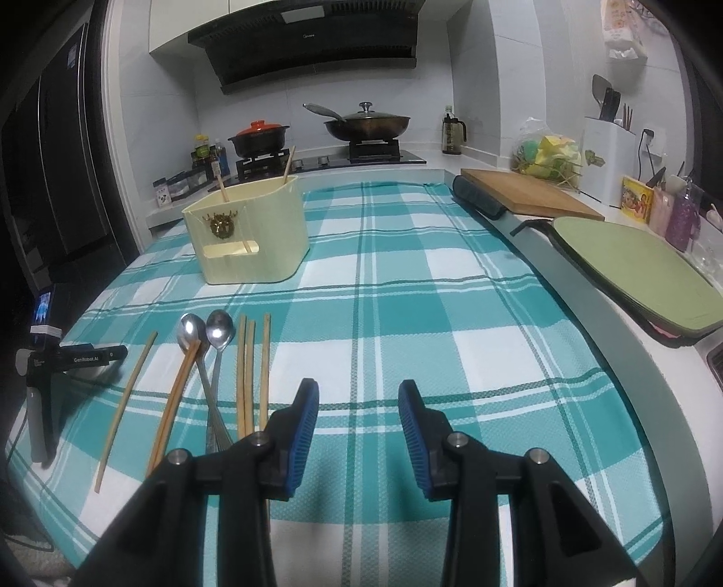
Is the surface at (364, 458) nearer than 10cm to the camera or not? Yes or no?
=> No
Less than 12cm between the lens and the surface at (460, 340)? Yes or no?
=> No
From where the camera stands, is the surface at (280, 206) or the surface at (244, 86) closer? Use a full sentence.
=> Looking at the surface at (280, 206) and the surface at (244, 86), the camera sits closer to the surface at (280, 206).
